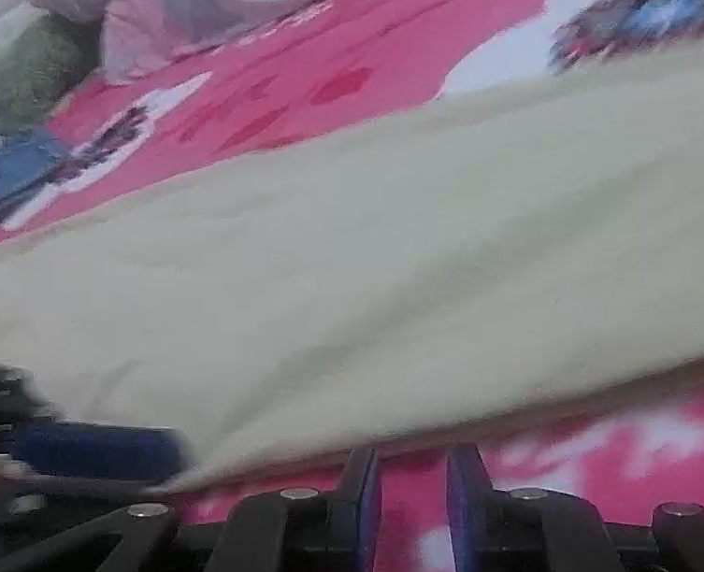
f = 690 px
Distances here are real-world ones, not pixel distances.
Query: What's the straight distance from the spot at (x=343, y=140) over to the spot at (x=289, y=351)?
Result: 17.0 centimetres.
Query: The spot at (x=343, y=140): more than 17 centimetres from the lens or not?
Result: Yes.
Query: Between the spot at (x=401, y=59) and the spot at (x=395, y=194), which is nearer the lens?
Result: The spot at (x=395, y=194).
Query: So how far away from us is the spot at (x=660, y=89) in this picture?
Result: 26.4 centimetres.
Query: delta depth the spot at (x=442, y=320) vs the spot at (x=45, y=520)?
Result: 4.1 centimetres.
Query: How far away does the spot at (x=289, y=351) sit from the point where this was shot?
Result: 23.9 centimetres.
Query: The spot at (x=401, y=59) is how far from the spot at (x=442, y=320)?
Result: 31.3 centimetres.
